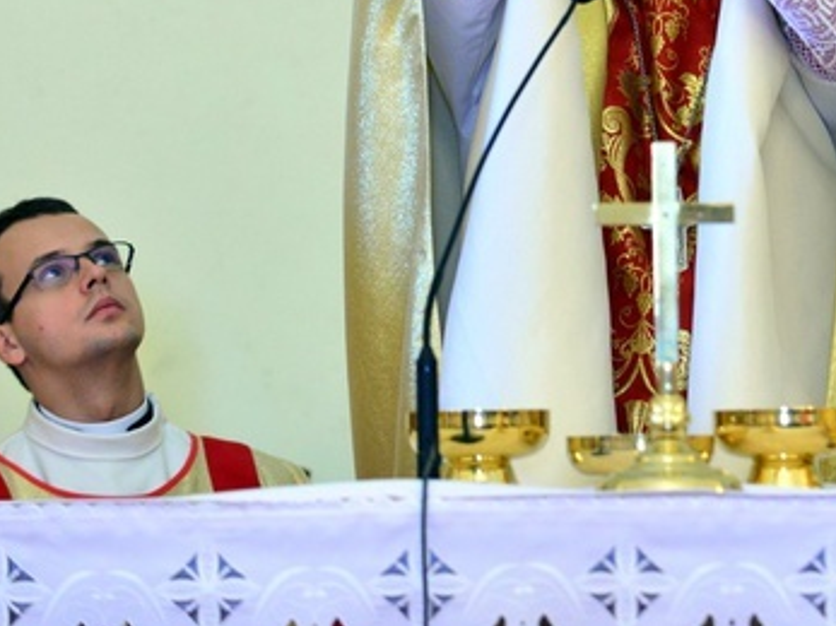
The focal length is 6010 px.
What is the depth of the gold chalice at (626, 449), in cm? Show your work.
Edges: (568, 456), (714, 449)
Real span ≈ 13.1 cm
Span in pixels = √((714 - 568)² + (456 - 449)²) = 146 px
Depth = focal length · real span / span in pixels = 6010 · 13.1 / 146 = 539.3 cm
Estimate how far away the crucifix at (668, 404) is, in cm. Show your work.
Edges: (665, 141), (668, 492)
Real span ≈ 31.3 cm
Span in pixels = √((668 - 665)² + (492 - 141)²) = 351 px
Depth = focal length · real span / span in pixels = 6010 · 31.3 / 351 = 535.9 cm
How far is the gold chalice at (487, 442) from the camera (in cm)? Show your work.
Edges: (439, 438), (547, 438)
Real span ≈ 9.9 cm
Span in pixels = 547 - 439 = 108 px
Depth = focal length · real span / span in pixels = 6010 · 9.9 / 108 = 550.9 cm
